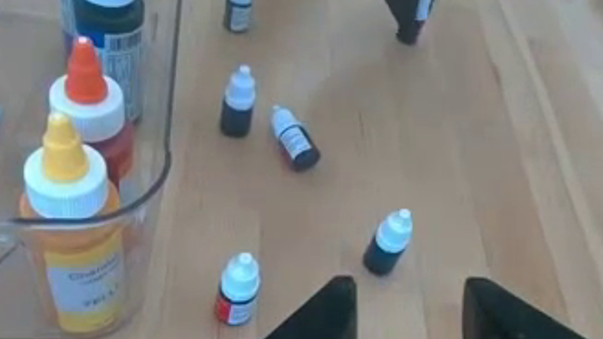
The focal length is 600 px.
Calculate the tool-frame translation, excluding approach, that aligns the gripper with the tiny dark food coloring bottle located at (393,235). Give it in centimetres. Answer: It's 1.0 cm to the right and 6.6 cm down in the gripper's frame.
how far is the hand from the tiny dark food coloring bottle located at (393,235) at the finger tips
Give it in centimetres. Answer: I estimate 20.9 cm.
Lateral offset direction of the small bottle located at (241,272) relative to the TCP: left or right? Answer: My answer: left.
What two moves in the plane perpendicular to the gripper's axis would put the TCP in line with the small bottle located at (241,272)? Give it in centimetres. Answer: To line the gripper up with the small bottle located at (241,272) in its own frame, it should move 6.2 cm to the left and 6.4 cm down.
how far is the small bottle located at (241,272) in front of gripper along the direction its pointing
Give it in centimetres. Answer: About 14.9 cm, forward only.
